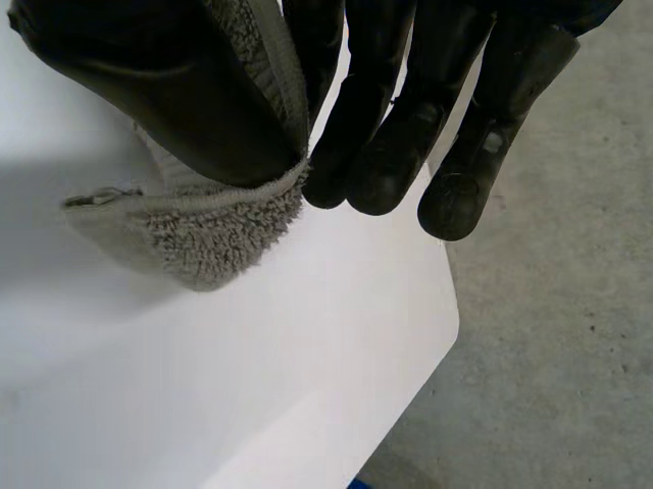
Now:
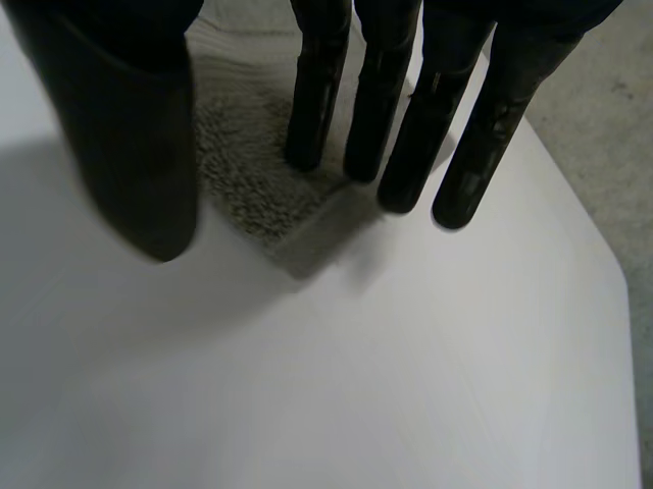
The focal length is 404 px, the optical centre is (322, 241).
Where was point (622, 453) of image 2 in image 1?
[366, 437]
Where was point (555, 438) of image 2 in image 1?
[311, 407]
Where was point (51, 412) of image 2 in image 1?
[20, 289]
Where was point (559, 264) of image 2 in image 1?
[388, 307]
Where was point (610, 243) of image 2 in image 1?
[459, 307]
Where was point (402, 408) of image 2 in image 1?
[205, 351]
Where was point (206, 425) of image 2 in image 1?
[89, 319]
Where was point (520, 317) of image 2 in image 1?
[325, 330]
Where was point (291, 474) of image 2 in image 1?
[124, 357]
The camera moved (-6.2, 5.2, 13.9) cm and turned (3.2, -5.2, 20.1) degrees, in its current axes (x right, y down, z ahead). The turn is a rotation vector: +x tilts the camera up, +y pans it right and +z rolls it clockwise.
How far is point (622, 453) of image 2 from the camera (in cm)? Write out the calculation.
In image 1: (366, 437)
Lens distortion: small
With the camera's turn undone = (366, 437) rotated by (-3.2, 5.2, -20.1) degrees = (477, 435)
Shift in x = 477 − 622 = -145 px
Pixels from centre = 477 − 322 = 155 px
Depth = (focal length × move right − pixels from centre × move ahead) ÷ shift = (404 × (-6.2) − 155 × 13.9) ÷ (-145) = (-2504.8 − 2154.5) ÷ (-145) = -4659.3 ÷ (-145) = 32.1 cm
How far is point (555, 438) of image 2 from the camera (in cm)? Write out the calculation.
In image 1: (311, 407)
Lens distortion: small
With the camera's turn undone = (311, 407) rotated by (-3.2, 5.2, -20.1) degrees = (411, 422)
Shift in x = 411 − 555 = -144 px
Pixels from centre = 411 − 322 = 89 px
Depth = (focal length × move right − pixels from centre × move ahead) ÷ shift = (404 × (-6.2) − 89 × 13.9) ÷ (-144) = (-2504.8 − 1237.1) ÷ (-144) = -3741.9 ÷ (-144) = 26.0 cm
